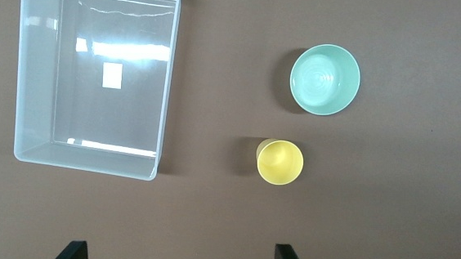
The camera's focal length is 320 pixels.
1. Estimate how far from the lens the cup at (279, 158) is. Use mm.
603 mm.
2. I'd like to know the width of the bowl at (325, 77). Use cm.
12 cm.
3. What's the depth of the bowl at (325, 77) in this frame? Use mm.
582 mm.
